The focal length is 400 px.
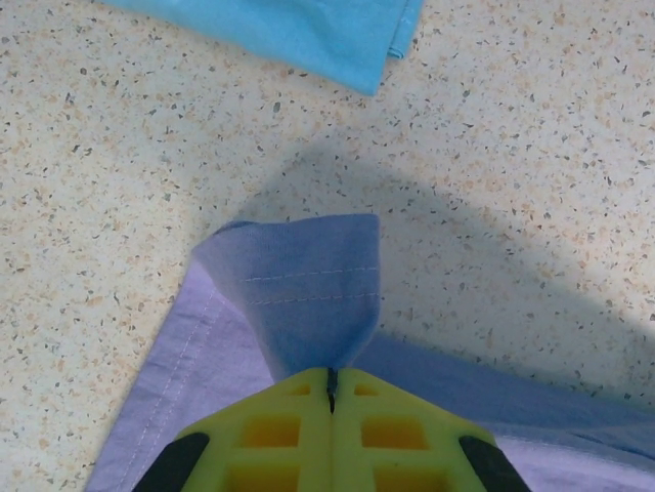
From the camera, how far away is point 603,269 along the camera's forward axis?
194 mm

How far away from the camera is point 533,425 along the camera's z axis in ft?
0.603

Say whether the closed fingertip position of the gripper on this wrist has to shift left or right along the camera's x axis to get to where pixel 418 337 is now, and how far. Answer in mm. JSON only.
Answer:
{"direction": "right", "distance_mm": 42}

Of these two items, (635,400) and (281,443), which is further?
(635,400)

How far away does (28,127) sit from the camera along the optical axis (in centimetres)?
19.5

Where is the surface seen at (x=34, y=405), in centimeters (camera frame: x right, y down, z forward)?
(-13.8, 7.5, 18.5)

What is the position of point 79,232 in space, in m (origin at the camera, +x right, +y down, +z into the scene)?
(-0.120, -0.006, 0.192)

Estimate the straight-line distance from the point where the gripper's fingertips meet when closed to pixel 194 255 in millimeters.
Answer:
116

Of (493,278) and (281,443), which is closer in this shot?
(281,443)

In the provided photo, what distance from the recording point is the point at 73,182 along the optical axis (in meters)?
0.193

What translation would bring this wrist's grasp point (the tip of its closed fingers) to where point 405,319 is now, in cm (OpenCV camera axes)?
(3.6, 0.1, 9.8)

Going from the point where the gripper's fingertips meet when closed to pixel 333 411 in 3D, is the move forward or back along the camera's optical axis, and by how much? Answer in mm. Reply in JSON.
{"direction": "back", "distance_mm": 18}

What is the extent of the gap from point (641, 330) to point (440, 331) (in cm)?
9.9

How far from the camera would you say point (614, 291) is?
0.634ft

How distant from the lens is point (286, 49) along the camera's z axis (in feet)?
0.590

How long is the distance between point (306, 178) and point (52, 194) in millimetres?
124

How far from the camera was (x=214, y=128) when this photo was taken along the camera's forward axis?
19.6 cm

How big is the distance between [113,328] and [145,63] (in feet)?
0.432

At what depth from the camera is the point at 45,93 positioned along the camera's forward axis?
19.6 centimetres

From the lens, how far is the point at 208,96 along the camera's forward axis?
0.647ft

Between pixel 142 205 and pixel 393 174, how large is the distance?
12.3 centimetres

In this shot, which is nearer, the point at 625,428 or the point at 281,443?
the point at 281,443

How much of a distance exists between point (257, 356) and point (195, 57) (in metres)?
0.150

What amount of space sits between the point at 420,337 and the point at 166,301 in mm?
122

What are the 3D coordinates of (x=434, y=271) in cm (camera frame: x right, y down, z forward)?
(5.2, 1.2, 19.3)
